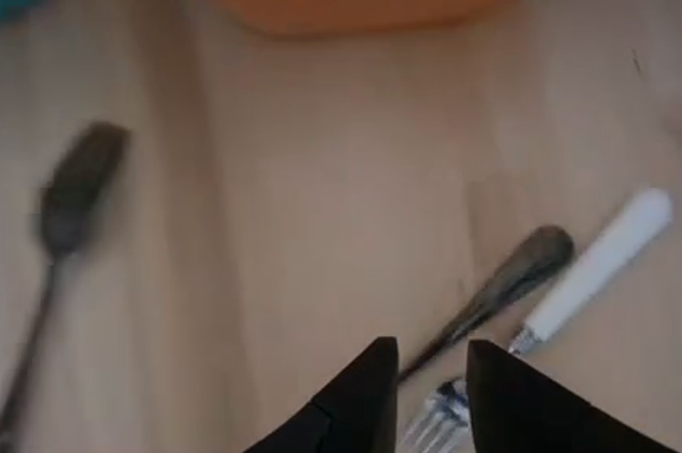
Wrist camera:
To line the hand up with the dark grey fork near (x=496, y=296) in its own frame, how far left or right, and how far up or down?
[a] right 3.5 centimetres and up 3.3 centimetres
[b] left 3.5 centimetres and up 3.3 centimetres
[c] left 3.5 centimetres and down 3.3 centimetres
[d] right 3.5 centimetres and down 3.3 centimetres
d

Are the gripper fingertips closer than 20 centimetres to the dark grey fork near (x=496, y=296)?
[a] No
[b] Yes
b

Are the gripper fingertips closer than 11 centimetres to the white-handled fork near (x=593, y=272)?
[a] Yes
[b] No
b

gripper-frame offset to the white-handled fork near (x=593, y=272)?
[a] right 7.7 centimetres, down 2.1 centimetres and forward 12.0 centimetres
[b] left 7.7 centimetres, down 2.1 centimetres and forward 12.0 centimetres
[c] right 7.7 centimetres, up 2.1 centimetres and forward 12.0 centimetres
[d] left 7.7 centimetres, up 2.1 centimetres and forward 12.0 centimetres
a

